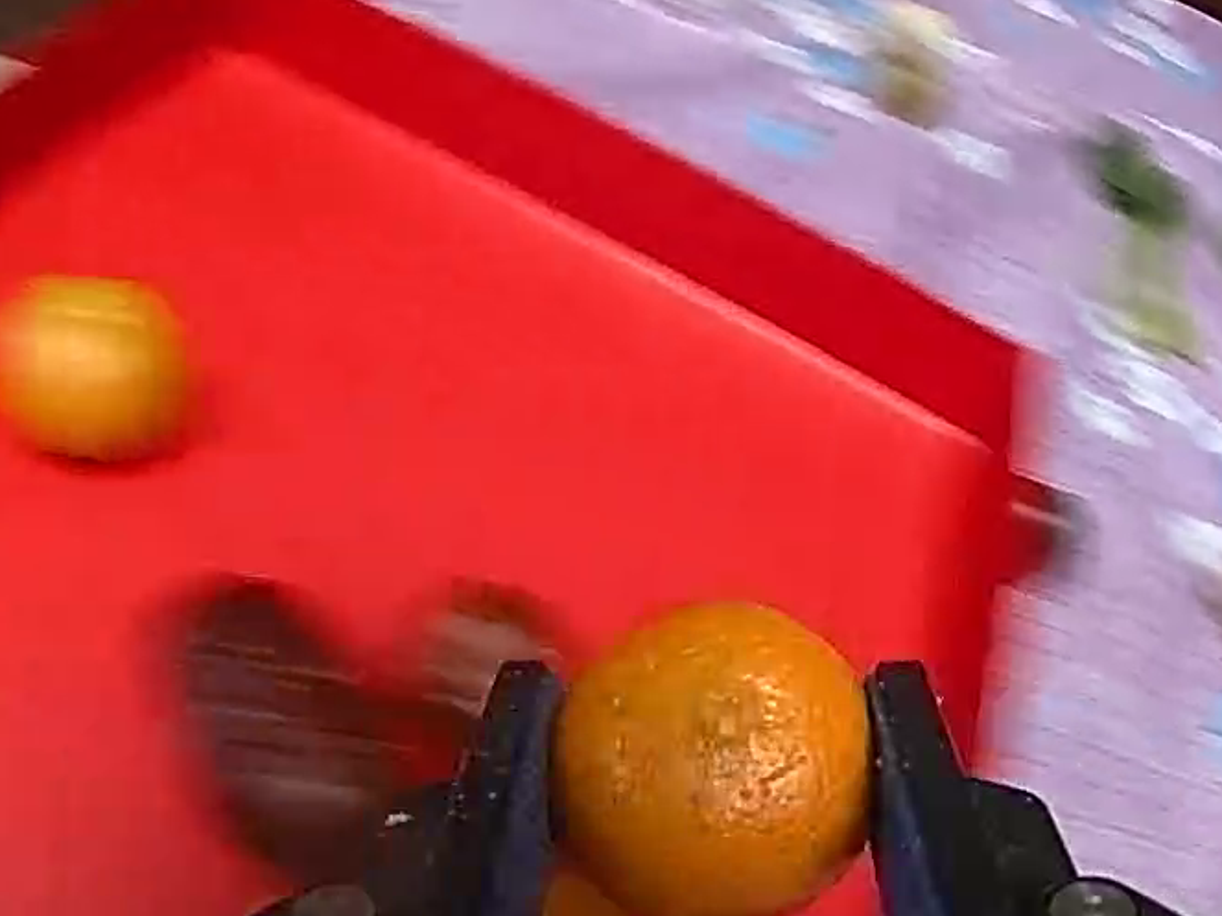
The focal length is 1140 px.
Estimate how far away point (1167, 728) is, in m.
0.246
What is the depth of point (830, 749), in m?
0.105
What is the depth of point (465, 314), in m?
0.248
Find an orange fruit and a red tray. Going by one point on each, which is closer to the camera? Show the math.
Orange fruit: pixel (712, 749), depth ≈ 10.3 cm
Red tray: pixel (487, 332), depth ≈ 24.7 cm
Depths: 10.3 < 24.7
Answer: orange fruit
